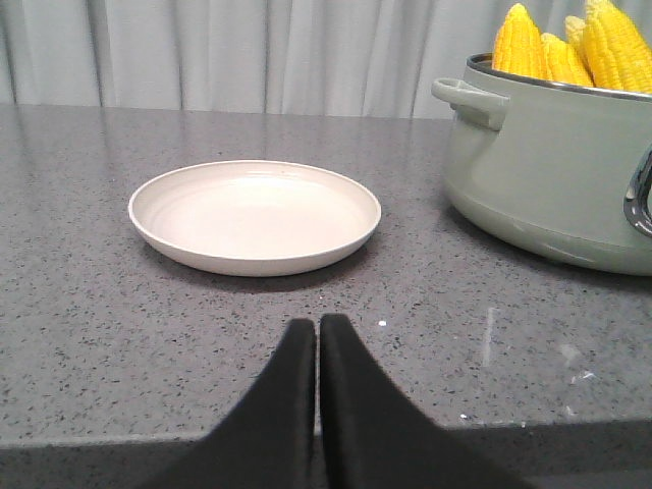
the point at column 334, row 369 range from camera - 0.091 m.
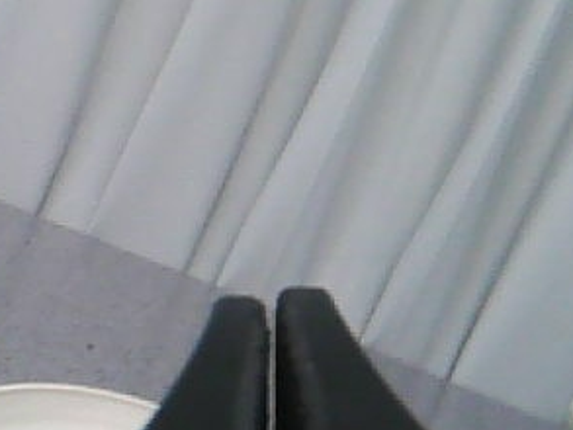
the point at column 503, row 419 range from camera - 0.806 m.
